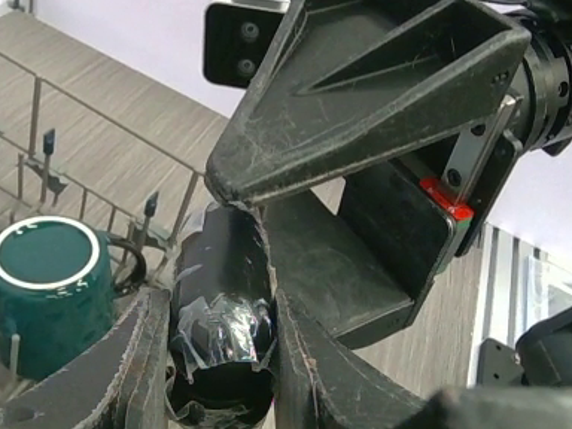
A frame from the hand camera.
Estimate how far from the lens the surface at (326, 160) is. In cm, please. 13.1 centimetres.
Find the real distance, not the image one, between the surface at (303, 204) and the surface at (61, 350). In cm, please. 23.5 centimetres.
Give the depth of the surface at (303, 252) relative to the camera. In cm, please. 21.4 centimetres.
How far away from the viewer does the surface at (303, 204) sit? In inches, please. 9.2 inches.
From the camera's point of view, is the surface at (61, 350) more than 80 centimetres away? No.
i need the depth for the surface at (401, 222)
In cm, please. 20.6 centimetres.
